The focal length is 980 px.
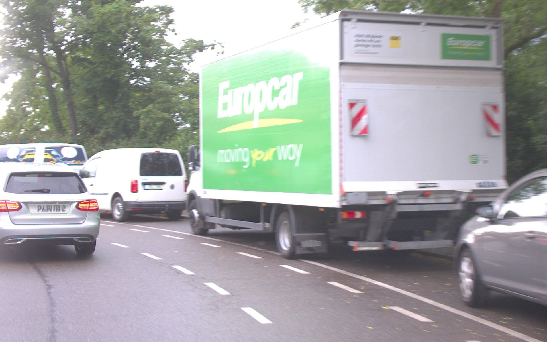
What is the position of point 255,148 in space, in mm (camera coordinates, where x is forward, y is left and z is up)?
(15884, 263, 313)

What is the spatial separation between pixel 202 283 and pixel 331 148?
8.22ft

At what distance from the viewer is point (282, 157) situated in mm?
14751

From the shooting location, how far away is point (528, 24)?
24.3m

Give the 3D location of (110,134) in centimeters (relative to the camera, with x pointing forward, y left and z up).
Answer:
(3414, 565, 115)

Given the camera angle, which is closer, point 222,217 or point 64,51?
point 222,217

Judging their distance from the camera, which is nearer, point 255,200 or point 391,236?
point 391,236

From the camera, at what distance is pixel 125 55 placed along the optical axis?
1266 inches

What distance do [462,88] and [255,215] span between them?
225 inches

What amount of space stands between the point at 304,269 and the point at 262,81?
3468 mm

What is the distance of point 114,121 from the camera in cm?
3422

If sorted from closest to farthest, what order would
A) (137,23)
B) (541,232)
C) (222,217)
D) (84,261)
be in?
(541,232), (84,261), (222,217), (137,23)

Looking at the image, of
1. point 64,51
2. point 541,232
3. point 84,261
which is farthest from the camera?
point 64,51

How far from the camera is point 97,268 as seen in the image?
13.7 m

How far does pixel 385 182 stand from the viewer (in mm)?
12738

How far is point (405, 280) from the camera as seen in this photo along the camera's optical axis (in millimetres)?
12561

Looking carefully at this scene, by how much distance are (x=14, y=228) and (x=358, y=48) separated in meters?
5.38

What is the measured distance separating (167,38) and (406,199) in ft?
66.8

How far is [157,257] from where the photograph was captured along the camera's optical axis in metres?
15.2

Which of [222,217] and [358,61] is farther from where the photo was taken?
[222,217]

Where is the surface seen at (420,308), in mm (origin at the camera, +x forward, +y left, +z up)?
(10201, -1560, -1467)

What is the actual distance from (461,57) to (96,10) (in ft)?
81.5

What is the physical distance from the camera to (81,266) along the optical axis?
547 inches
